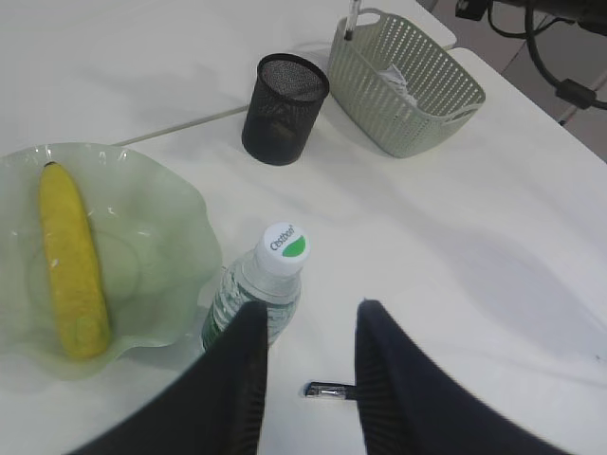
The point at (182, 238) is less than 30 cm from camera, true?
no

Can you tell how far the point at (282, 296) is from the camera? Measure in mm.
307 mm

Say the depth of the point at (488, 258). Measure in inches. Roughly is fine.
23 in

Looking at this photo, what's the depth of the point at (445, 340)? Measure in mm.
497 mm

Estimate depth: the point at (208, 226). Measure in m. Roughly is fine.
0.43 m

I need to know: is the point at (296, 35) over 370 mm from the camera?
yes

